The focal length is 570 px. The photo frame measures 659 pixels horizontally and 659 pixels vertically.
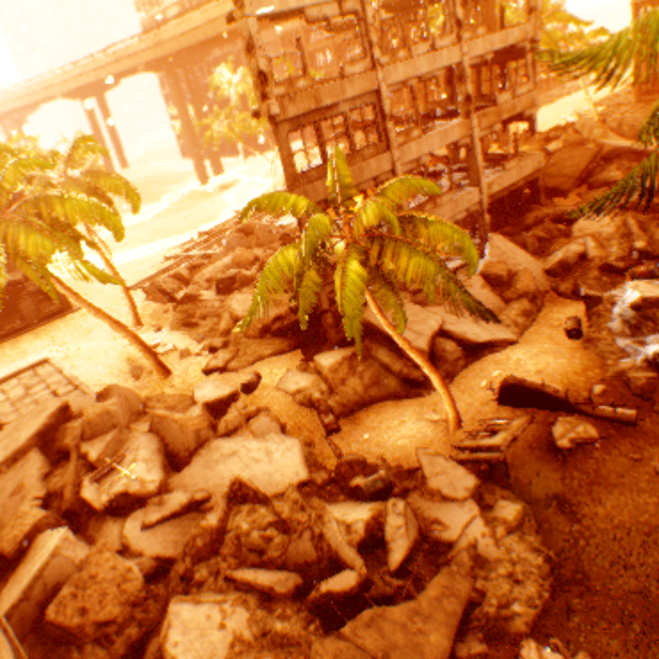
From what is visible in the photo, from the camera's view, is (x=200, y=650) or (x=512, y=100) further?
(x=512, y=100)

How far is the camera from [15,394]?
84.9ft

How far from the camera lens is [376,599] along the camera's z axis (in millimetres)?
12463

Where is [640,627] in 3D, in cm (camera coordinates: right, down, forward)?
(609, 581, 1234)

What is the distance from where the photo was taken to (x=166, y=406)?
70.0 ft

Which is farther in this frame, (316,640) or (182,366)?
(182,366)

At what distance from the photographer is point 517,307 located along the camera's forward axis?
72.9 feet

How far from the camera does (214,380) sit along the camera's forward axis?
2196cm

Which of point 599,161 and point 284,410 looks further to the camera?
point 599,161

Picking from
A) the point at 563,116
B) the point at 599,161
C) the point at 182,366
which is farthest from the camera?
the point at 563,116

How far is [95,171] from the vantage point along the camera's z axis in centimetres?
2889

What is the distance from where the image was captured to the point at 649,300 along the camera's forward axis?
62.0ft

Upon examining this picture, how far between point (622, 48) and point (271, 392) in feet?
52.3

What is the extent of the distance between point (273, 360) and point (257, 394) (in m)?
2.50

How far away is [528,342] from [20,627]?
17018 mm

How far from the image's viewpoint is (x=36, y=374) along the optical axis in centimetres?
2754

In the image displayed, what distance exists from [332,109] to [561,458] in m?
13.1

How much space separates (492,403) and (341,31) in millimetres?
27432

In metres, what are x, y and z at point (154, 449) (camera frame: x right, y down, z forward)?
(-5.21, 3.47, 16.85)

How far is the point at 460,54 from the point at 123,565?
855 inches

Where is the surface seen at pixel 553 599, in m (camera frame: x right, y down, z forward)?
(4.72, 5.69, 13.16)

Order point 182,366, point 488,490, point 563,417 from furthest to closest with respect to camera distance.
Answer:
point 182,366 > point 563,417 > point 488,490

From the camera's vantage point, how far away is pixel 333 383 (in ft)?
66.5
